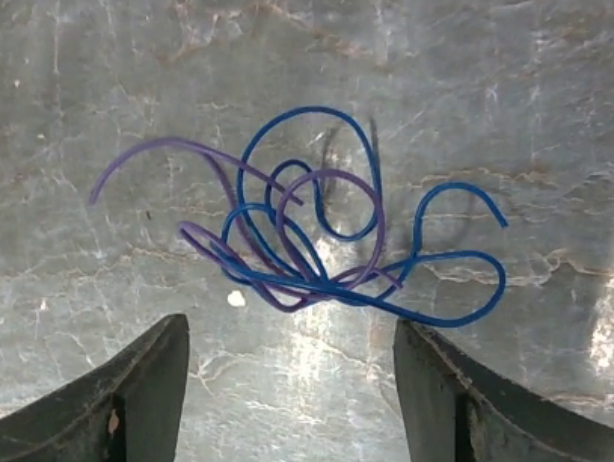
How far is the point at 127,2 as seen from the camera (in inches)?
8.90

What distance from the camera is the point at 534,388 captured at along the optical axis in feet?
0.59

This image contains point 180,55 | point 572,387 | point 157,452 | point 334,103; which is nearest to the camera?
point 157,452

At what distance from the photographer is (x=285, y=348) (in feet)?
0.69

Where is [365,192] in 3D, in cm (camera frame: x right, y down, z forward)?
(1.9, -1.2, 19.6)

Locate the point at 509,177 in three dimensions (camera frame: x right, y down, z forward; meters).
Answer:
(0.061, -0.016, 0.178)

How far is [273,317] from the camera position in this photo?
8.37 inches

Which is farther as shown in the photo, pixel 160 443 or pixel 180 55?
pixel 180 55

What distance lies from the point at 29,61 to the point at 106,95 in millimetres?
44

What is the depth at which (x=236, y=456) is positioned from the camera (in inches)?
8.81

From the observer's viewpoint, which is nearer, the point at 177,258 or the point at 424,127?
the point at 424,127

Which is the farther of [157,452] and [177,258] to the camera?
[177,258]

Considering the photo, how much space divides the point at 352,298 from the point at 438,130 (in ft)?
0.20

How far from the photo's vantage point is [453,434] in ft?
0.31

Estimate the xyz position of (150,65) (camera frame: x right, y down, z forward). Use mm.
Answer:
(-59, -62, 224)

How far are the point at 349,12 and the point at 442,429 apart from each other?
0.459 ft

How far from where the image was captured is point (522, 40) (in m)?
0.17

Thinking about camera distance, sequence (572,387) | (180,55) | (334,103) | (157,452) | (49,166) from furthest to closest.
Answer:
1. (49,166)
2. (180,55)
3. (334,103)
4. (572,387)
5. (157,452)

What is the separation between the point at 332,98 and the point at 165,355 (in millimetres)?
110

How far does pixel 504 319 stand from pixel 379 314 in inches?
1.57

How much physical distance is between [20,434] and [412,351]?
79mm

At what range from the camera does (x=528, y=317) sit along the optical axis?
179mm

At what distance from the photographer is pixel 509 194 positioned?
17.8 centimetres
